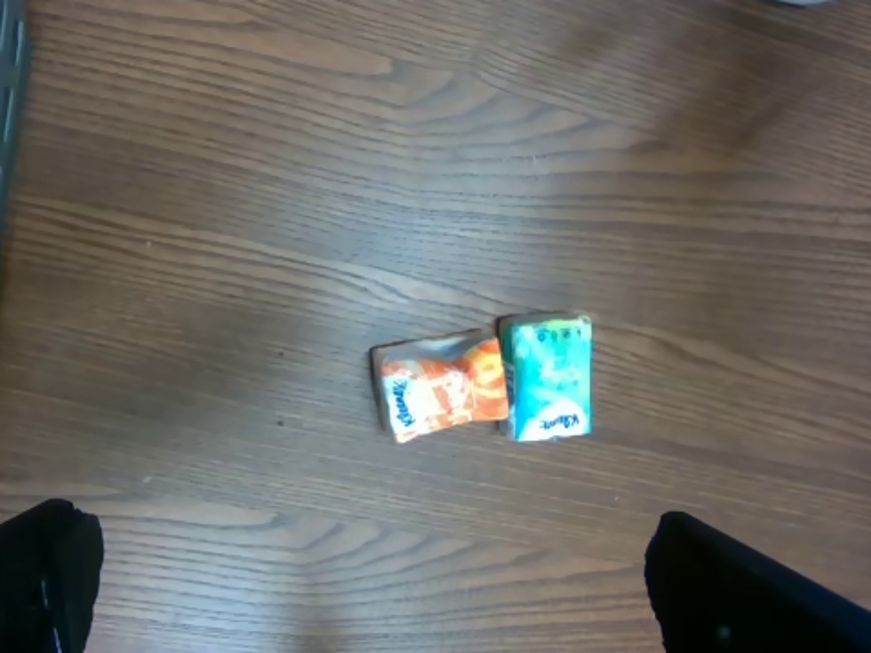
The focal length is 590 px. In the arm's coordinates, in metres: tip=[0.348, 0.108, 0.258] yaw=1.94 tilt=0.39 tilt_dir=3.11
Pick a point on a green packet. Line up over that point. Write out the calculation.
Green packet: at (543, 338)
Going straight down, the gripper lands at: (297, 339)
Error right in the image ≈ 0.144 m
Error up in the image ≈ 0.003 m
Image right, in the arm's axes = (cos(yaw), sin(yaw)) = (cos(1.94), sin(1.94)) = (-0.361, 0.933)
Image up, in the arm's axes = (-sin(yaw), cos(yaw)) = (-0.933, -0.361)
Move = error right × image right + error up × image up = 0.144 × (-0.361, 0.933) + 0.003 × (-0.933, -0.361) = (-0.055, 0.133) m
Goal = tip + move = (0.348, 0.108) + (-0.055, 0.133) = (0.293, 0.241) m
Distance to move = √((-0.055)² + 0.133²) = 0.144 m
Lined up before the move (within 0.02 m)? 0.144 ≥ 0.02, so no
